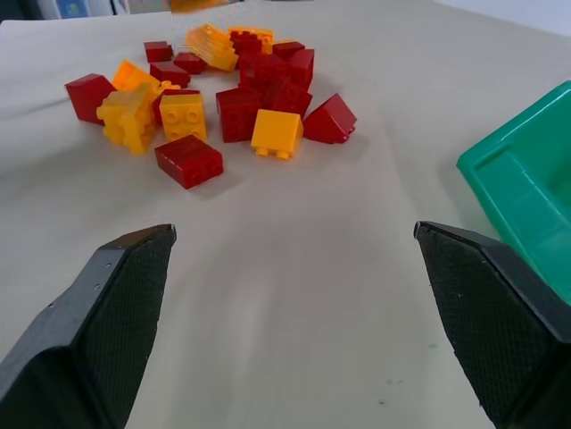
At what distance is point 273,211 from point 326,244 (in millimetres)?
41

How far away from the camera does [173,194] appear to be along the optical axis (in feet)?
0.742

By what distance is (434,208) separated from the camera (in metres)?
0.217

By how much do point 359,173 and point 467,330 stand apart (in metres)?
0.178

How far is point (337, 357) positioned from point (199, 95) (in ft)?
0.690

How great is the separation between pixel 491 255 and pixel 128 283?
7.4 cm

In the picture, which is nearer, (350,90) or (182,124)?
(182,124)

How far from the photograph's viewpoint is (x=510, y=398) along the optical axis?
0.063 metres

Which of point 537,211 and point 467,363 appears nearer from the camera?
point 467,363

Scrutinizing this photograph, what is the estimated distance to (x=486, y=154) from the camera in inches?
8.00

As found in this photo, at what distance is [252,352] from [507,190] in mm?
157

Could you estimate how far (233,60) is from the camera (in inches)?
15.00

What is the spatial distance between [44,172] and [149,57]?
22.3 centimetres

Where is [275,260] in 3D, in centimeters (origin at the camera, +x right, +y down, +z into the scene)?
(-0.3, 2.4, 18.4)

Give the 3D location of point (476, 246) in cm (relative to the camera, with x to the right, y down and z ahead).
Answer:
(4.2, 0.7, 7.5)

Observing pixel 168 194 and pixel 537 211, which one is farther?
pixel 168 194

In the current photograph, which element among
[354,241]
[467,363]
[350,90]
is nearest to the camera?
[467,363]

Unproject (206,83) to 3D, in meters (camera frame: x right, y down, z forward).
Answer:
(-0.077, -0.135, 0.366)

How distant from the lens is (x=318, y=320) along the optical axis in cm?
15.8

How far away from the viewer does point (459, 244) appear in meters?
0.081

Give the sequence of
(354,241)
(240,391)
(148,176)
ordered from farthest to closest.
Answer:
(148,176), (354,241), (240,391)

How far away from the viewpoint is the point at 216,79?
375 millimetres

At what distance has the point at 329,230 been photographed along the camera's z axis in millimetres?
202
